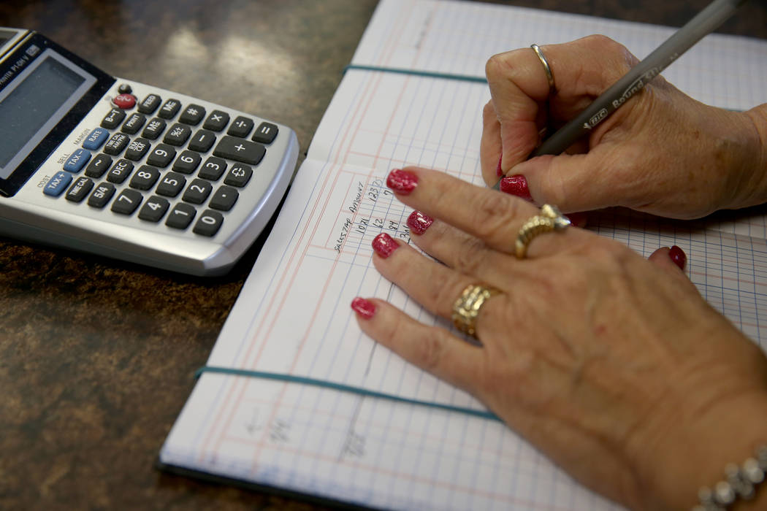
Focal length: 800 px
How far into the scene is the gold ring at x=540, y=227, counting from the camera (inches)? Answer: 12
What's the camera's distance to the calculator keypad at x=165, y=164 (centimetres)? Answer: 33
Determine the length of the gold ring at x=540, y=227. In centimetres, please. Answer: 2
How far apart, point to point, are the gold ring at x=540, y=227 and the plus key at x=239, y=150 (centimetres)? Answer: 13
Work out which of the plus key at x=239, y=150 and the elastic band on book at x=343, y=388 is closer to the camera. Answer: elastic band on book
